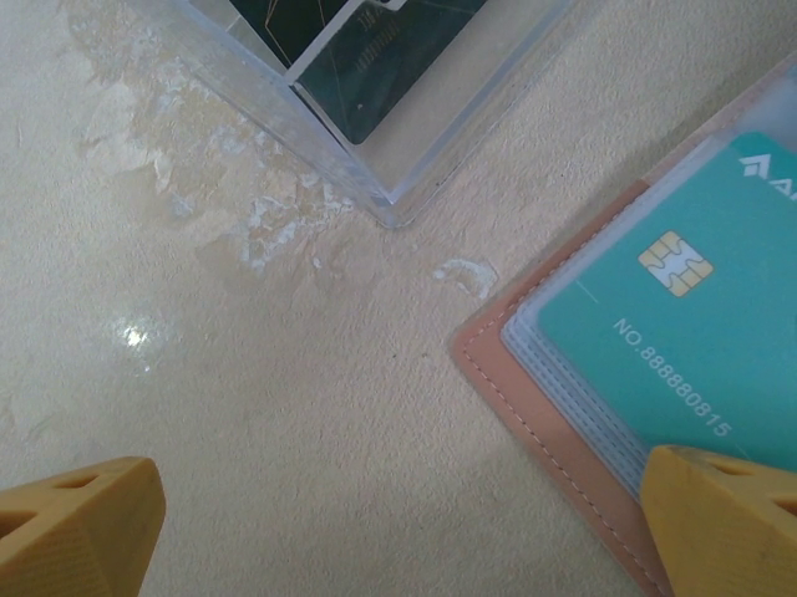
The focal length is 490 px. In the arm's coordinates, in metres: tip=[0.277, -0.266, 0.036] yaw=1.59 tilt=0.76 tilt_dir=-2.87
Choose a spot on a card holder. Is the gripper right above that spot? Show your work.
Card holder: at (536, 424)
Spot straight below the gripper: (417, 465)
Gap right in the picture ≈ 0.027 m
Gap up in the picture ≈ 0.009 m
Picture right, in the arm's axes = (cos(yaw), sin(yaw)) = (cos(1.59), sin(1.59)) = (-0.019, 1.000)
Picture up, in the arm's axes = (-sin(yaw), cos(yaw)) = (-1.000, -0.019)
Move = gap right × picture right + gap up × picture up = 0.027 × (-0.019, 1.000) + 0.009 × (-1.000, -0.019) = (-0.010, 0.027) m
Goal = tip + move = (0.277, -0.266) + (-0.010, 0.027) = (0.267, -0.239) m
Distance to move = √((-0.010)² + 0.027²) = 0.029 m
Lined up (within 0.02 m)? 0.029 ≥ 0.02, so no
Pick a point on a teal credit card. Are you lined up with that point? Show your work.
Teal credit card: at (678, 342)
Spot straight below the gripper: (417, 465)
Gap right in the picture ≈ 0.054 m
Gap up in the picture ≈ 0.024 m
Picture right, in the arm's axes = (cos(yaw), sin(yaw)) = (cos(1.59), sin(1.59)) = (-0.019, 1.000)
Picture up, in the arm's axes = (-sin(yaw), cos(yaw)) = (-1.000, -0.019)
Move = gap right × picture right + gap up × picture up = 0.054 × (-0.019, 1.000) + 0.024 × (-1.000, -0.019) = (-0.025, 0.054) m
Goal = tip + move = (0.277, -0.266) + (-0.025, 0.054) = (0.252, -0.212) m
Distance to move = √((-0.025)² + 0.054²) = 0.060 m
Lined up (within 0.02 m)? 0.060 ≥ 0.02, so no
